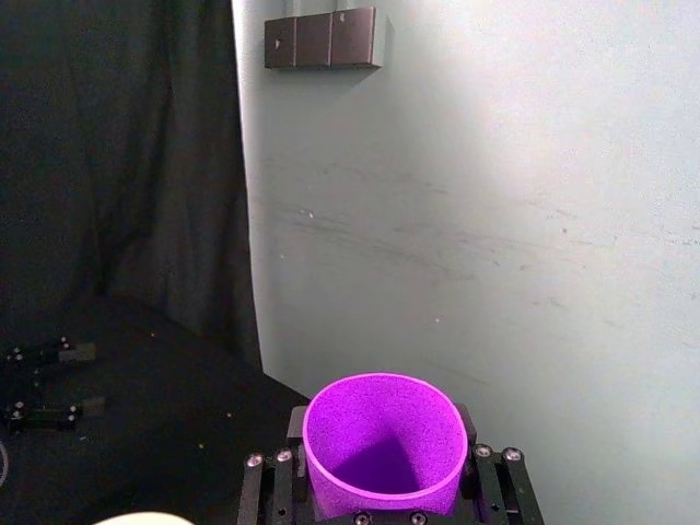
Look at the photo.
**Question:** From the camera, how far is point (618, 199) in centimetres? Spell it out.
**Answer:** fifty-eight centimetres

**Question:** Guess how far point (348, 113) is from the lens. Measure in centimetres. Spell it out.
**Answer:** eighty-two centimetres

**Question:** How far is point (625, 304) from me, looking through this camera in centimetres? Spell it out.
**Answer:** sixty centimetres

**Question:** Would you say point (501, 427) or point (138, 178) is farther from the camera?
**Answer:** point (138, 178)

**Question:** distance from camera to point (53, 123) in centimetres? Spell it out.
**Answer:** seventy-six centimetres

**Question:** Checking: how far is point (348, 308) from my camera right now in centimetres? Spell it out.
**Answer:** ninety-two centimetres

